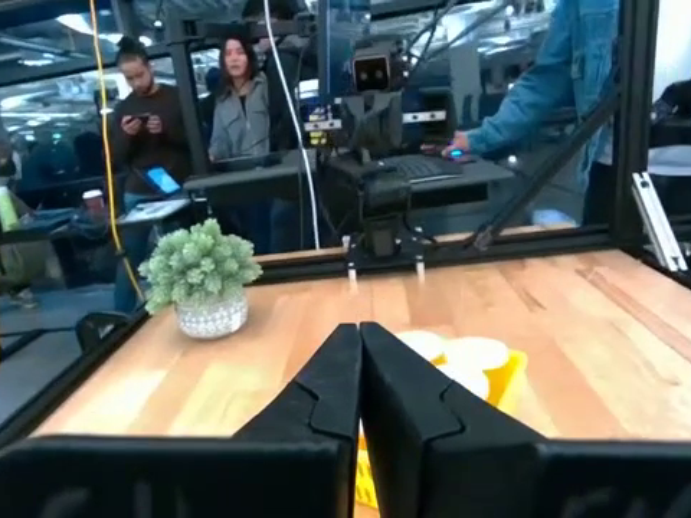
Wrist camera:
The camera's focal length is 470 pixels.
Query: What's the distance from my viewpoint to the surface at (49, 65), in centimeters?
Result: 284.0
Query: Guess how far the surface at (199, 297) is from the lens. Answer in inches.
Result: 20.8
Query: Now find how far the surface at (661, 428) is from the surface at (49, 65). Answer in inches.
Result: 139.4
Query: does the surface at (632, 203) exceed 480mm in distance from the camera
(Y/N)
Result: Y
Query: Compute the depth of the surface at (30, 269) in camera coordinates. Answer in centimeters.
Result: 308.7
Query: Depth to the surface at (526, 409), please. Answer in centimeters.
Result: 38.8
